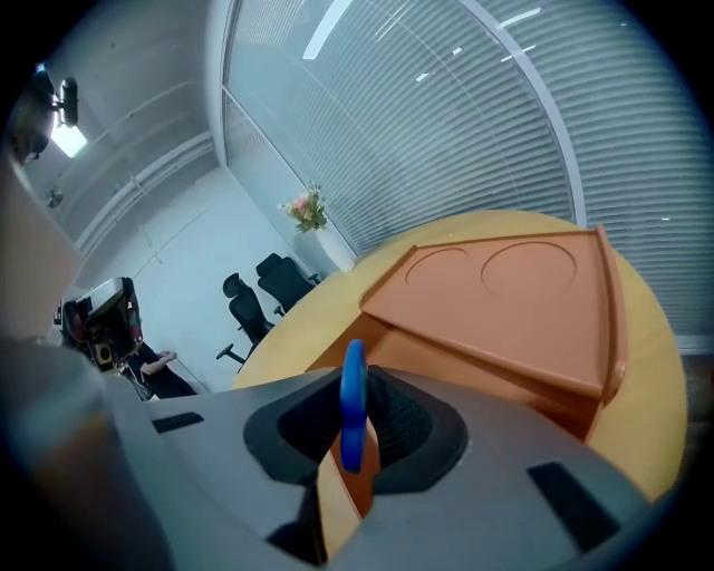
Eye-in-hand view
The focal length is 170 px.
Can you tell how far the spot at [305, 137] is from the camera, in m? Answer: 0.663 m
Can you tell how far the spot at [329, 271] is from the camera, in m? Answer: 1.707 m
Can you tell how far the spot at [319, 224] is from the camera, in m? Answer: 0.598 m
